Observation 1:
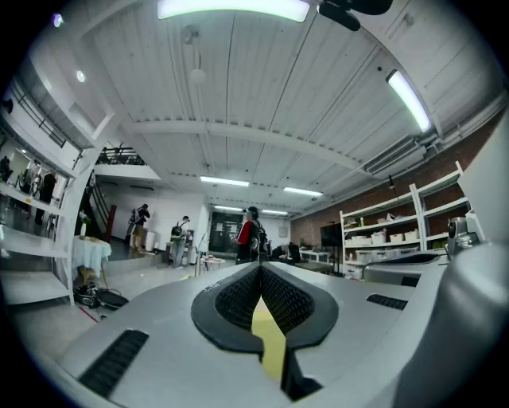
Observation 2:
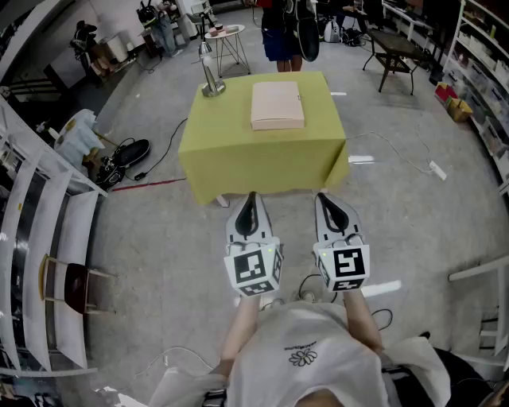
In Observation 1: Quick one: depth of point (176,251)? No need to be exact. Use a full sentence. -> The estimated depth of point (176,251) from the camera is 3.2m.
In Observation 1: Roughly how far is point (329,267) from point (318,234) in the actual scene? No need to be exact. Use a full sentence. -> Point (329,267) and point (318,234) sit about 2.9m from each other.
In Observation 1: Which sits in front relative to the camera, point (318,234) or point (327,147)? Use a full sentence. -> Comparing point (318,234) and point (327,147), the smaller distance from the camera belongs to point (327,147).
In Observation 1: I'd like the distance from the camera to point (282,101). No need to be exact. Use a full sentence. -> Seen from the camera, point (282,101) lies at a depth of 1.4m.
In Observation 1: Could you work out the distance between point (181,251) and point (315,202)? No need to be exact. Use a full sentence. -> A straight line from point (181,251) to point (315,202) would be 5.4m long.
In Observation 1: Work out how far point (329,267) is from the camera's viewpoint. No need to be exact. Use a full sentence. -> Point (329,267) sits 2.0m from the camera.
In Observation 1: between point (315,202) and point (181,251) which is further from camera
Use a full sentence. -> From the camera's viewpoint, the farther of point (315,202) and point (181,251) is point (315,202).
